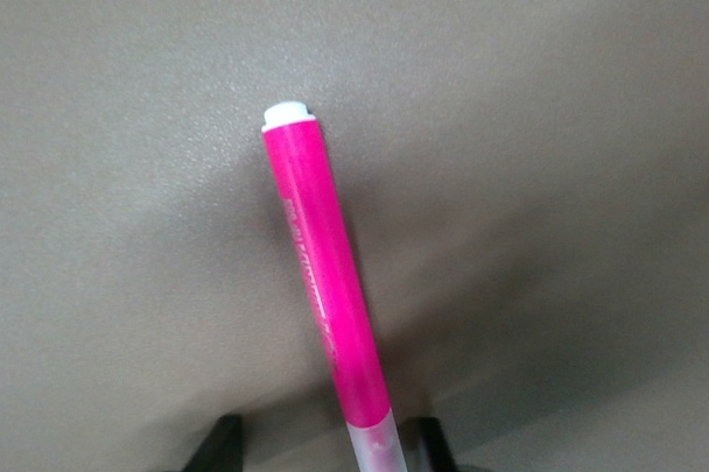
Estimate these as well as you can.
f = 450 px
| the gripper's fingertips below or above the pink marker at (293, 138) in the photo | below |
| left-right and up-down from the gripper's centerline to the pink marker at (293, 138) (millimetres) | left 6 and up 99 |
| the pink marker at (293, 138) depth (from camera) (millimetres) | 115 |
